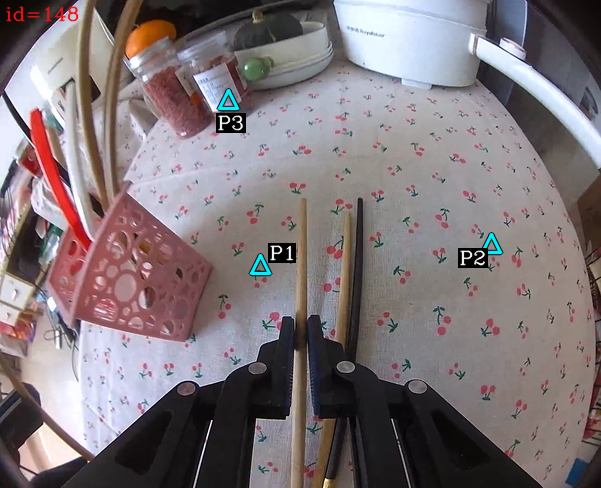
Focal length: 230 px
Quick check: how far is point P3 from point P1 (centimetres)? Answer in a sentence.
It's about 20 cm.
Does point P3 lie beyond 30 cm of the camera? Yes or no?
no
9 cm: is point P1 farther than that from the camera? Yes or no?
yes
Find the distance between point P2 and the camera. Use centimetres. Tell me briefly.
13 cm.
